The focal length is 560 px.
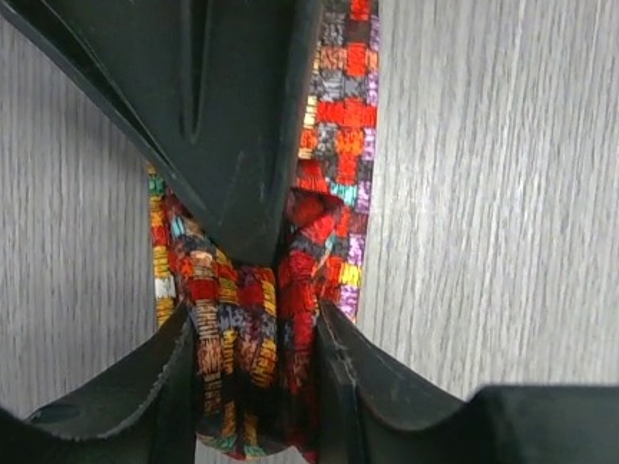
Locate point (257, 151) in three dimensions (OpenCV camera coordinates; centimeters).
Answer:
(-1.1, -1.7, 11.7)

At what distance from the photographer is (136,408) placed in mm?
74

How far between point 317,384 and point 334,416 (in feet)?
0.089

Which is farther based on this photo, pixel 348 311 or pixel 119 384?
pixel 348 311

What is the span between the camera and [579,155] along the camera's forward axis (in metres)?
0.169

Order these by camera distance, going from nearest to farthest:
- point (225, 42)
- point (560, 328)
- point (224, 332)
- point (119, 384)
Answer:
point (119, 384), point (225, 42), point (224, 332), point (560, 328)

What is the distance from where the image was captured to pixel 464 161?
0.541 feet

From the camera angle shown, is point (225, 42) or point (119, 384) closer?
point (119, 384)

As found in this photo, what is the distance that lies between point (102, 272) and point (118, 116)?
0.187 ft

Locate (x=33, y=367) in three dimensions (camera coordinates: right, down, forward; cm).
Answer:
(-7.9, 3.9, 15.6)

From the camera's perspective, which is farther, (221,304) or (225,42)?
(221,304)

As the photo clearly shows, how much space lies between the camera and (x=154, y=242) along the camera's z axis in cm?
14.5

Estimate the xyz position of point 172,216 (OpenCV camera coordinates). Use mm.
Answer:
(-34, -4, 136)

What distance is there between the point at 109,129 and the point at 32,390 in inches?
3.08

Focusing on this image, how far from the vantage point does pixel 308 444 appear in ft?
0.406

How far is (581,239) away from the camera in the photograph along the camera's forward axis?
0.171 metres

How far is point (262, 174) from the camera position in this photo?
12.0 centimetres

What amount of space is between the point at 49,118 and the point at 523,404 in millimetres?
149

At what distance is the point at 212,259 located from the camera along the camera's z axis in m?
0.132

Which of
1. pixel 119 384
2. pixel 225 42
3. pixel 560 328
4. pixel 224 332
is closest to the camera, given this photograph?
pixel 119 384

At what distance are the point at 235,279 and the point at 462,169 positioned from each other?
7.6 cm

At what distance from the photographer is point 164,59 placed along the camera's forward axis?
0.109 m

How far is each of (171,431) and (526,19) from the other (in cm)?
14.8
